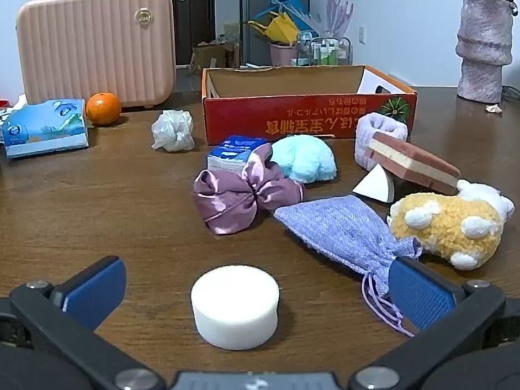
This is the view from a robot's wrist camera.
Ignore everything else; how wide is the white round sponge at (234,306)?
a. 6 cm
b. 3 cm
a
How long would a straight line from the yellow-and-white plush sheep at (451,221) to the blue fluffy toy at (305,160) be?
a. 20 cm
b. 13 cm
a
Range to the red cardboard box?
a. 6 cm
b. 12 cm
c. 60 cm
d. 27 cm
c
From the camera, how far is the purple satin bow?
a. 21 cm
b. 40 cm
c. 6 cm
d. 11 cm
b
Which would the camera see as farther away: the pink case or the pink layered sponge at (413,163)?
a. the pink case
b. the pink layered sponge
a
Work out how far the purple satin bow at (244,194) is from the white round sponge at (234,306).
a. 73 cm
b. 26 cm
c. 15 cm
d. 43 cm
c
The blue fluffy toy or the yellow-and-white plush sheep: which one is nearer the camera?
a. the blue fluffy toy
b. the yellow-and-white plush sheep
b
